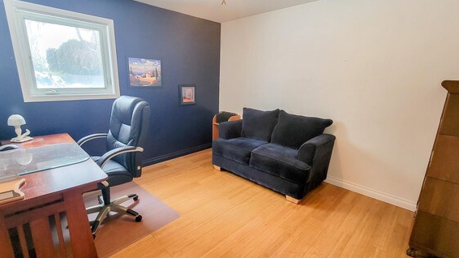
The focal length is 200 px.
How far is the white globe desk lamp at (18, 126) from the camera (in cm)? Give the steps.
Endpoints: (19, 114), (19, 143)
Actual size ≈ 28.3 cm
Apparent size = 143 − 114 = 29 px
Distance from the camera = focal length × actual size / apparent size = 200 × 28.3 / 29 = 195.2 cm
